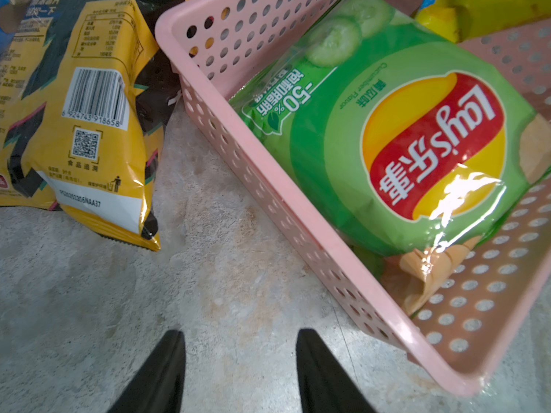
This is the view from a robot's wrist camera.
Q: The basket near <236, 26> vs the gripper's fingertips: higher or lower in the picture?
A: In the picture, the basket near <236, 26> appears higher than the gripper's fingertips.
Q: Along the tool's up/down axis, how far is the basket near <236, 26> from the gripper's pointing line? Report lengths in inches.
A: Estimate: 4.5 inches up.
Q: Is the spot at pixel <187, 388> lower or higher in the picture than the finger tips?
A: The spot at pixel <187, 388> is lower in the picture.
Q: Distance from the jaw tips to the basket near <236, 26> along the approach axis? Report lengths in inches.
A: Close to 6.4 inches.
